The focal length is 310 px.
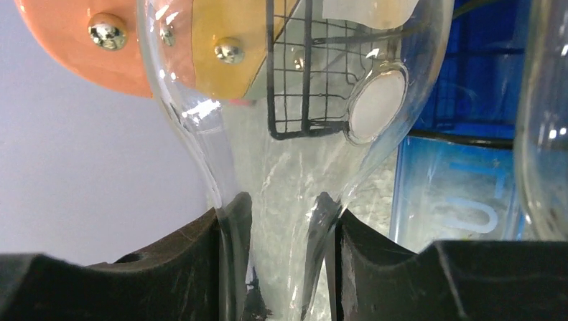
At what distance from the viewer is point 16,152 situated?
2.231ft

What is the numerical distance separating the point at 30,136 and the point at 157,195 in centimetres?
29.5

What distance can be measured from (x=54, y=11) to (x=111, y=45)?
33 millimetres

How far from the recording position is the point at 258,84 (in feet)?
0.266

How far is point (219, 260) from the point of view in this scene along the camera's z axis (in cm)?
8.8

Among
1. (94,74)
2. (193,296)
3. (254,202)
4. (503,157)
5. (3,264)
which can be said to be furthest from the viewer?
(94,74)

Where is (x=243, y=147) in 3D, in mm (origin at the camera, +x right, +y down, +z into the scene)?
(-11, -4, 88)

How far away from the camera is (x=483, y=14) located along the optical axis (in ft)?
0.593

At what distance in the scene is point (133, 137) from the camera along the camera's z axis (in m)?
0.783

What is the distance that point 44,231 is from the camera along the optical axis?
2.367 ft

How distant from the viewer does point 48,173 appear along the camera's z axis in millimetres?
711

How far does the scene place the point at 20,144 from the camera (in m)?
0.682

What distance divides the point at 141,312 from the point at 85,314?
0.048ft

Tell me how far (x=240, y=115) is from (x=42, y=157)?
0.808 m

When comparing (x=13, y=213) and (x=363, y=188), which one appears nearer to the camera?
(x=363, y=188)

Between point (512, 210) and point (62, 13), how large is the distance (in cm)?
30.3

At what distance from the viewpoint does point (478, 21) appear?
0.599 feet

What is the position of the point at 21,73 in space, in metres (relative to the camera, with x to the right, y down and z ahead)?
(-0.548, -0.183, 0.668)

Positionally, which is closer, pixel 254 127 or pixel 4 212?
pixel 254 127

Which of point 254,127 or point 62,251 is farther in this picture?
point 62,251

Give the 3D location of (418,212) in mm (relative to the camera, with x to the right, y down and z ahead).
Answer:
(111, 43, 251)

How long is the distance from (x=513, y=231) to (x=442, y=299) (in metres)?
0.205

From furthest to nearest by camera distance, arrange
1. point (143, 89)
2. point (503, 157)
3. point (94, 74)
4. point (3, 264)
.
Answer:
1. point (143, 89)
2. point (94, 74)
3. point (503, 157)
4. point (3, 264)
